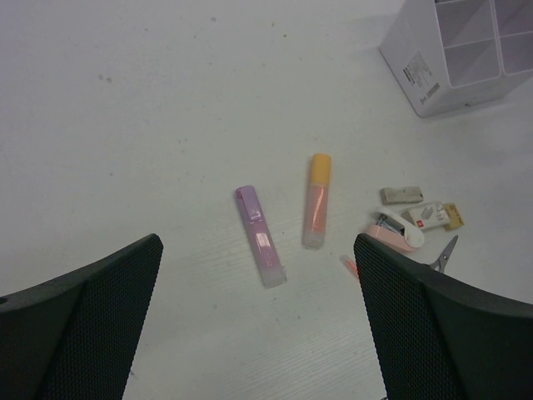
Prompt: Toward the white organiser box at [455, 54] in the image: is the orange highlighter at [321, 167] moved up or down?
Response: Up

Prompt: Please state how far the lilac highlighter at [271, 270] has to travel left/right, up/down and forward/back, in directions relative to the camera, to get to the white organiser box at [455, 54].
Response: Right by 25.0 centimetres / up by 27.4 centimetres / forward by 7.9 centimetres

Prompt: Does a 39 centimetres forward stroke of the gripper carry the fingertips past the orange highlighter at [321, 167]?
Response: Yes

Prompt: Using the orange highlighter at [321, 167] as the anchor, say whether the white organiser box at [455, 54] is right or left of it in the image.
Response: Right

